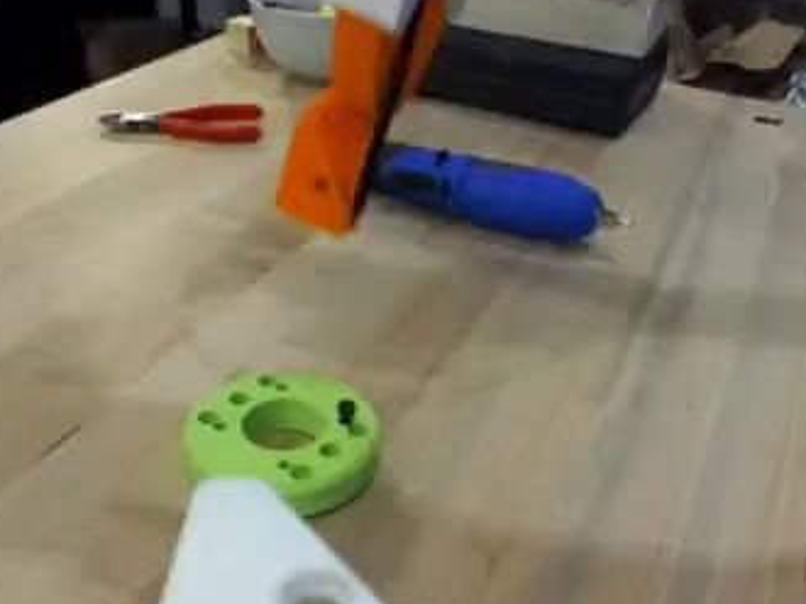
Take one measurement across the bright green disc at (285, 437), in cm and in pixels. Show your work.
Physical size ≈ 9.1 cm
Opposite edges: (193, 407), (375, 467)
Apparent size = √((375 − 193)² + (467 − 407)²) = 192 px
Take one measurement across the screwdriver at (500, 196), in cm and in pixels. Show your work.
Physical size ≈ 4.6 cm
Opposite edges: (494, 231), (507, 164)
Apparent size = √((507 − 494)² + (231 − 164)²) = 68 px
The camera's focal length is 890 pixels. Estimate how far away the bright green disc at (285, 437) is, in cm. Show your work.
Distance from the camera = focal length × physical size ÷ apparent size = 890 × 9.1 ÷ 192 = 42.2 cm
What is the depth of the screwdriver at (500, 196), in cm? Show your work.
Distance from the camera = focal length × physical size ÷ apparent size = 890 × 4.6 ÷ 68 = 60.2 cm
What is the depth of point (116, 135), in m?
0.73
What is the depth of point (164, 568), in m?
0.36
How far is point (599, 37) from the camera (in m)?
0.79
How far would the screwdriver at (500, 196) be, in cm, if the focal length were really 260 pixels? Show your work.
Distance from the camera = focal length × physical size ÷ apparent size = 260 × 4.6 ÷ 68 = 17.6 cm
